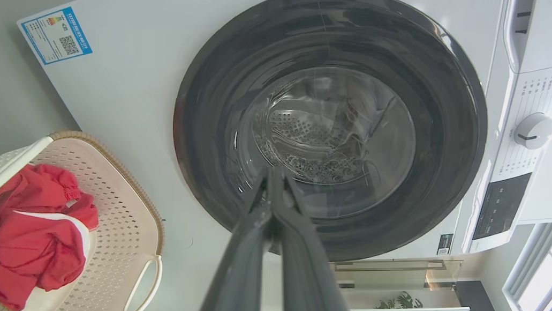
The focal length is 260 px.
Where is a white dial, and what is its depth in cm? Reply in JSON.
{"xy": [534, 131], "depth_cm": 38.6}
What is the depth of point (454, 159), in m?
0.39
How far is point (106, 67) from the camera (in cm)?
42.2
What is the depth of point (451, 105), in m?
0.35
